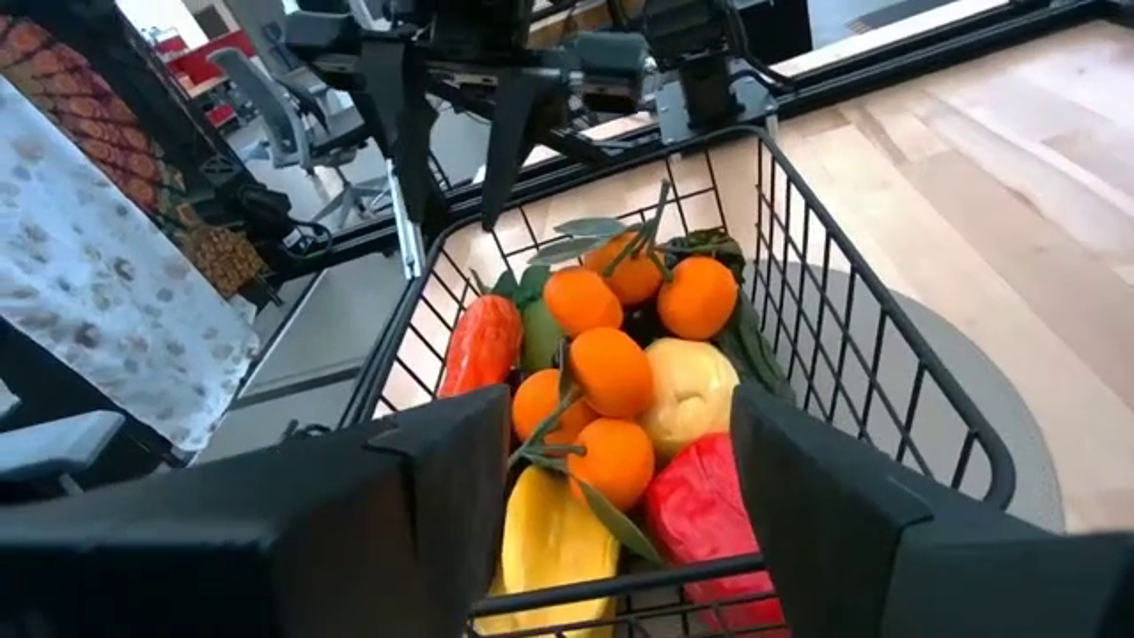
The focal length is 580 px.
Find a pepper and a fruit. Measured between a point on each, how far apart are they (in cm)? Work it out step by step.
Pepper: pixel (486, 339), depth ≈ 32.0 cm
Fruit: pixel (699, 295), depth ≈ 29.8 cm
Gap in the image plane ≈ 11.4 cm
Depth gap = 32.0 - 29.8 = 2.2 cm
Total distance = √(gap in the image plane² + depth gap²) = √(11.4² + 2.2²) = 11.6 cm
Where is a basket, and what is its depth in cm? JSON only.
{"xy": [876, 387], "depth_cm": 21.1}
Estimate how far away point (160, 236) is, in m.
2.322
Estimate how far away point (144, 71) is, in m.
0.648
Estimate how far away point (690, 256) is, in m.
0.336
